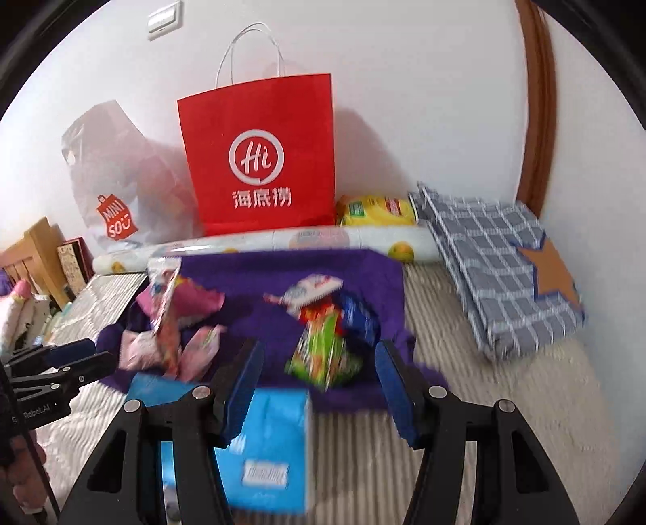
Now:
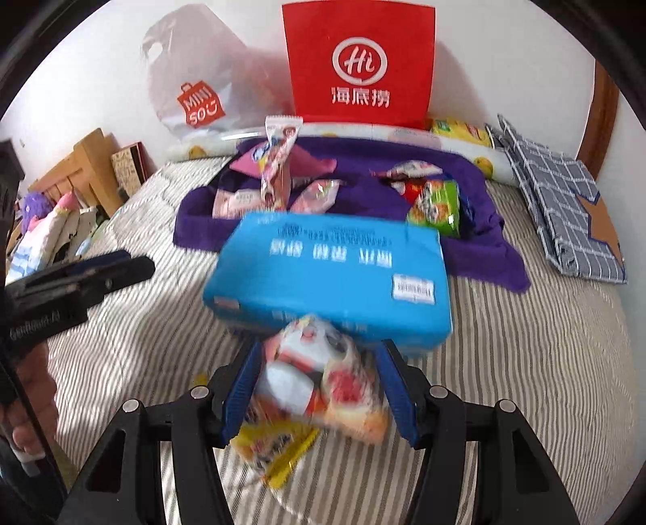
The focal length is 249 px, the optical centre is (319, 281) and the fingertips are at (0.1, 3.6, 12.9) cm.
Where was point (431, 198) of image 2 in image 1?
[308, 344]
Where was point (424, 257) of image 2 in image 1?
[281, 434]
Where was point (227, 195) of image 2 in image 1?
[133, 336]
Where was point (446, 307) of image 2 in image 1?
[300, 487]
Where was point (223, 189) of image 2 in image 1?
[130, 327]
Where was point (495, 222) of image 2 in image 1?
[400, 342]
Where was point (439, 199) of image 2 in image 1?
[315, 348]
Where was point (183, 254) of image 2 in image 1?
[105, 391]
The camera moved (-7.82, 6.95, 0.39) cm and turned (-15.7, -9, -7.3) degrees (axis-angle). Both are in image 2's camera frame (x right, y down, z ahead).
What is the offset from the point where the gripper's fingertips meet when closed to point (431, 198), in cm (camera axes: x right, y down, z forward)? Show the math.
Same point in image 1: (308, 344)
Lens distortion: too large to triangulate
Depth by eye ~ 19.3 cm
Right of the camera ~ 9.8 cm
Down from the camera ~ -7.2 cm
Offset = (right, down, depth) - fingertips = (9.8, -7.2, 19.3) - (0.1, 3.6, 12.9) = (9.7, -10.8, 6.4) cm
Between the fingers? no
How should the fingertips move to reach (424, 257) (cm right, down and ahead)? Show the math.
Same point in image 1: (281, 434)
Lens distortion: too large to triangulate
Depth by eye ~ 15.0 cm
Right of the camera ~ 6.8 cm
Down from the camera ~ -1.5 cm
Offset = (right, down, depth) - fingertips = (6.8, -1.5, 15.0) - (0.1, 3.6, 12.9) = (6.7, -5.1, 2.1) cm
Between the fingers? no
